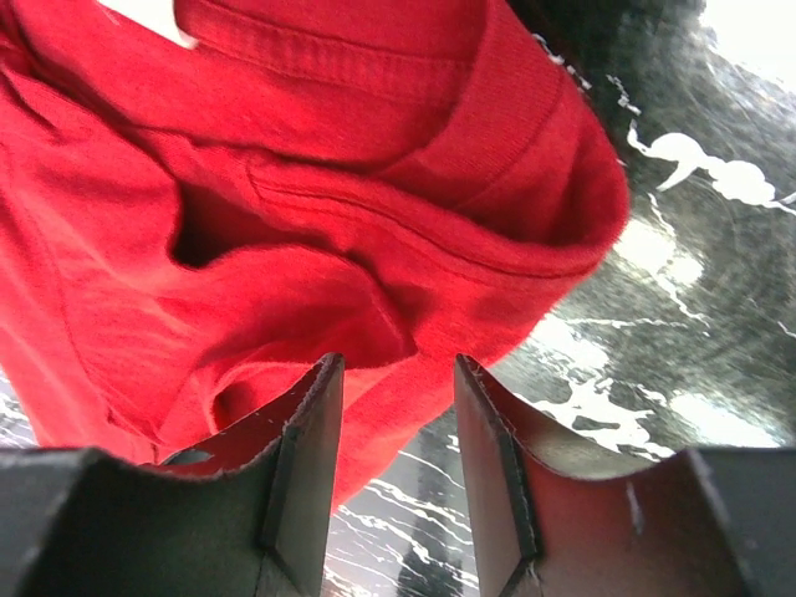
Operator: Which image half, left or right, should the arm drop a lid in so it shares a side with the small white tag @ (164, 21)?
Robot: left
Operator: If the hand sits mid-frame, which side of it, left or right, has more room to spare because of the small white tag @ (164, 21)?
Robot: right
